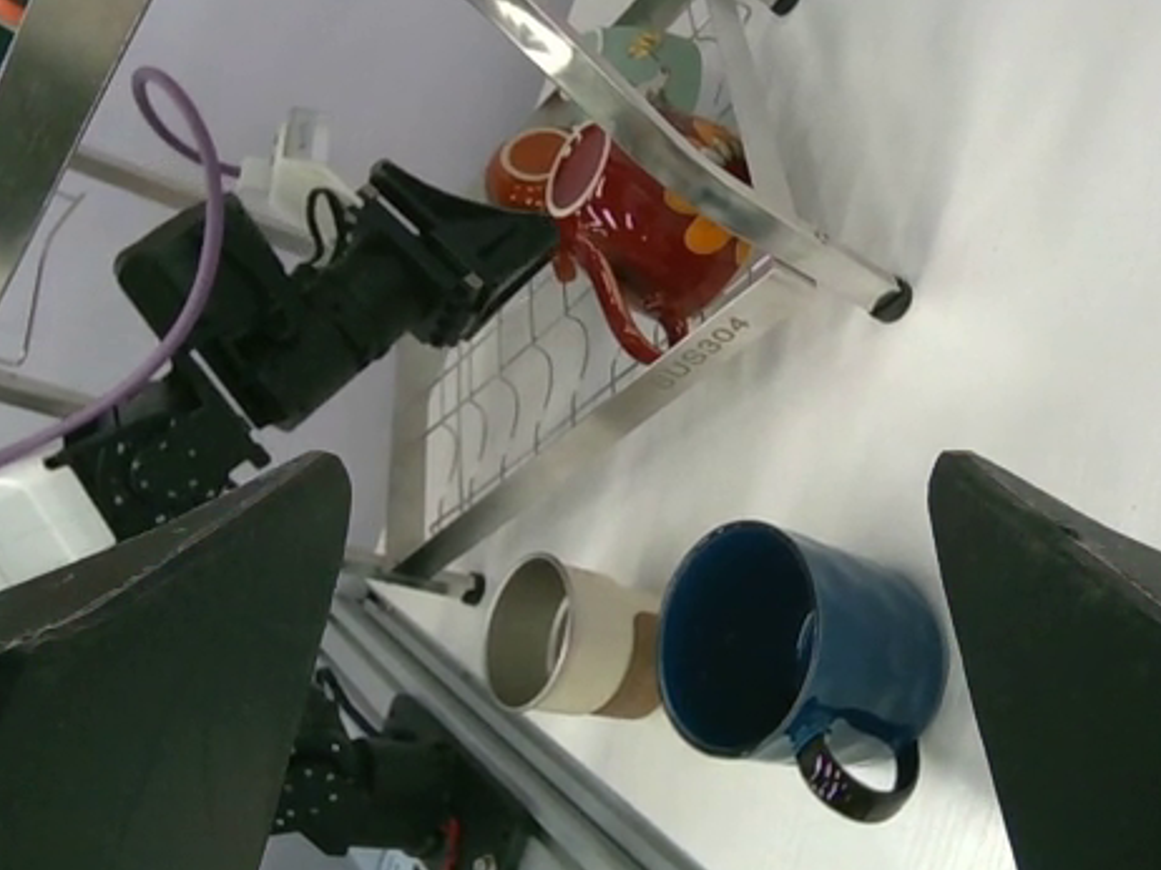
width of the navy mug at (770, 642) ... 11.3 centimetres
